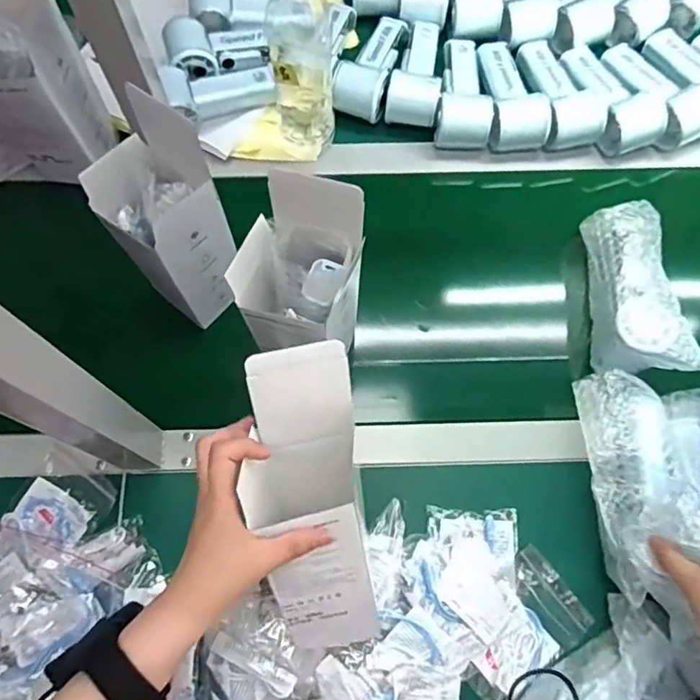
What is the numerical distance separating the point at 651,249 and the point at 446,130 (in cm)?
25.6

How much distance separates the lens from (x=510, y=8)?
0.713 meters

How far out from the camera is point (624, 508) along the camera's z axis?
1.643 ft

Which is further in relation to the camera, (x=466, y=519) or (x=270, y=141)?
(x=270, y=141)

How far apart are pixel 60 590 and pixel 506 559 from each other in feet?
1.341

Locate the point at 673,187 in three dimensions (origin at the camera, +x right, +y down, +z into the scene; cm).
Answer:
(58.9, -29.3, 105.8)

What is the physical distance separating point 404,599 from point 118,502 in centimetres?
28.4

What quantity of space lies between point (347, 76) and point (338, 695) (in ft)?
2.078

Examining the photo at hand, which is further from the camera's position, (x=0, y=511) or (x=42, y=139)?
(x=42, y=139)

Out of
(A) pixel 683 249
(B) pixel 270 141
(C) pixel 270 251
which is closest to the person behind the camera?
(C) pixel 270 251

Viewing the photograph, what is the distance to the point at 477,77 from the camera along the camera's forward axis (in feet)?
2.268

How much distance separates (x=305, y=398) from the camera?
0.401m

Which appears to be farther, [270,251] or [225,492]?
[270,251]

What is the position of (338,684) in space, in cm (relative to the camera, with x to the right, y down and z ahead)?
(-1.0, 28.5, 47.2)

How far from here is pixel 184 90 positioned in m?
0.661

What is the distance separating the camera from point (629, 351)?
55.9 centimetres

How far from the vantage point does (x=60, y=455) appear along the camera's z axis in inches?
22.25

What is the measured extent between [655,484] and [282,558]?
342mm

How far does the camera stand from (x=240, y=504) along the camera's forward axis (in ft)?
1.182

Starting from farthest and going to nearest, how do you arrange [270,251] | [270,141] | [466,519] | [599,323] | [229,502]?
[270,141] > [599,323] > [466,519] > [270,251] > [229,502]

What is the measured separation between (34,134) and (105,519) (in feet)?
1.313

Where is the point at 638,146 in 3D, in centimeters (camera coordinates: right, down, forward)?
(33.8, -23.7, 68.3)

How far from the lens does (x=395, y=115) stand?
2.220 feet
